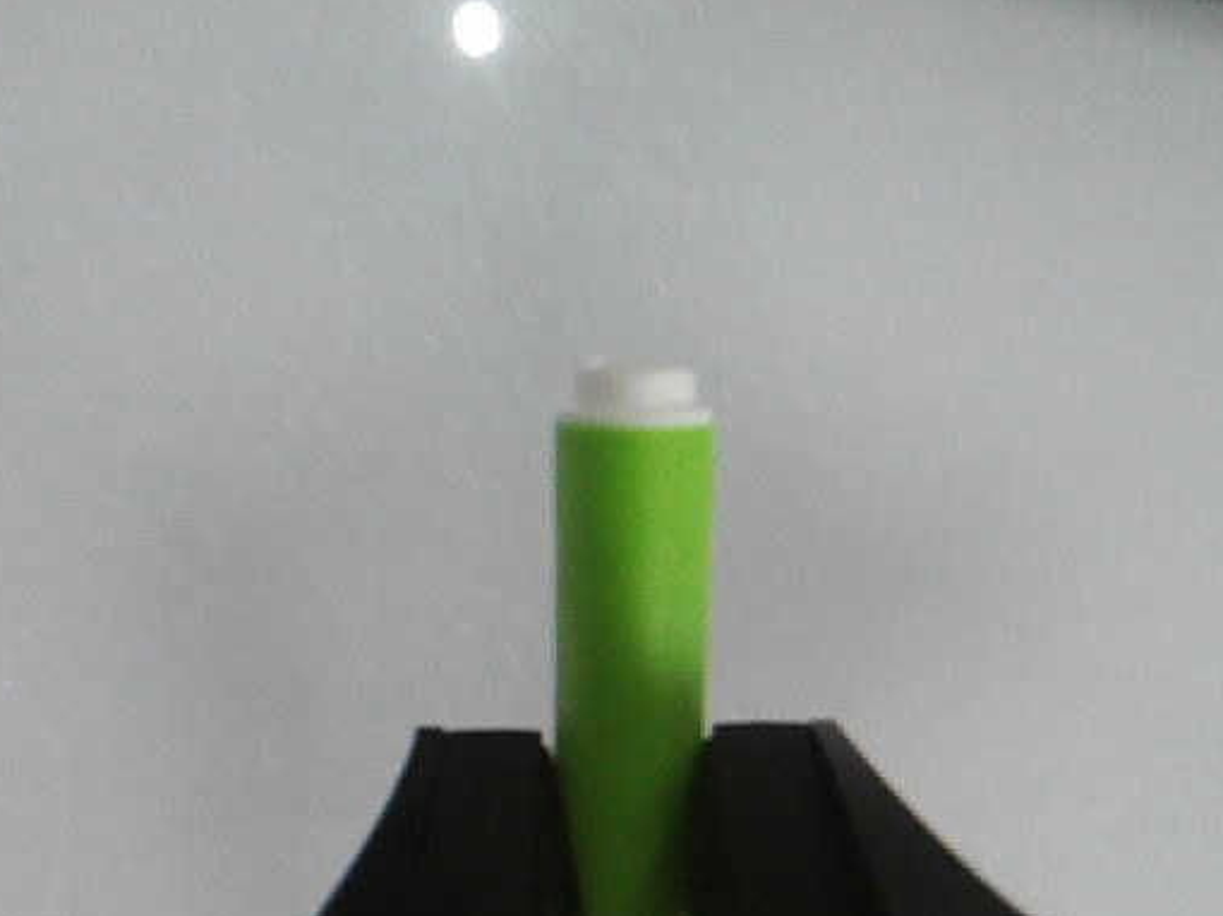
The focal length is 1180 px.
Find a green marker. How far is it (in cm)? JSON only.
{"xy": [634, 444], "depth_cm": 9.6}
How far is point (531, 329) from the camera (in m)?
0.21
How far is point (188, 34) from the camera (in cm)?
22.2
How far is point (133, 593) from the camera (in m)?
0.21
